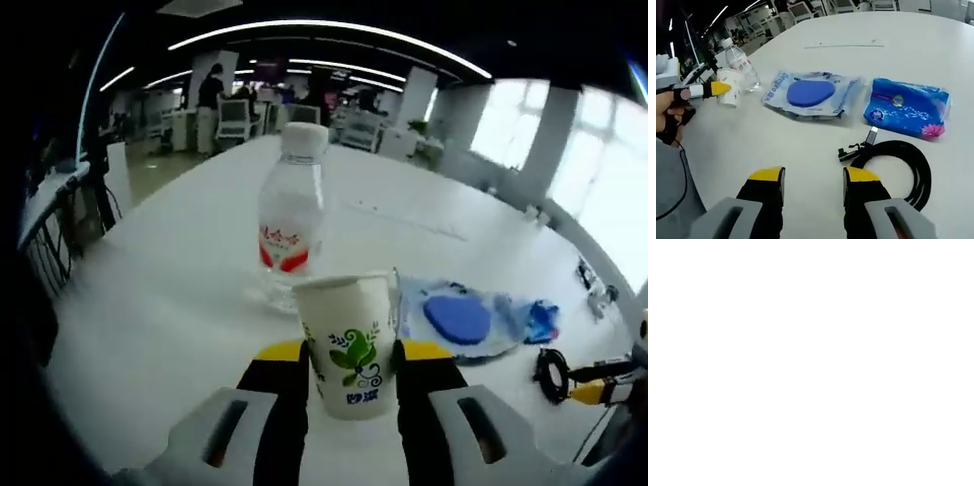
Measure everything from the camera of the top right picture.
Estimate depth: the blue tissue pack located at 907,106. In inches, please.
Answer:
The depth is 7.2 inches.
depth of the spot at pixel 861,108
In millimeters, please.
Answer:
I'd say 227 millimeters.
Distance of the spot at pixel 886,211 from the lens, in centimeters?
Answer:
That's 5.8 centimeters.
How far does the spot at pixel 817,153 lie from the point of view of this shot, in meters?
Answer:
0.201 meters.
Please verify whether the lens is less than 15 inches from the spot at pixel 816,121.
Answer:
Yes.
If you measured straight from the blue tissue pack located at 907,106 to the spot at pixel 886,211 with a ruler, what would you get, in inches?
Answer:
My estimate is 6.9 inches.
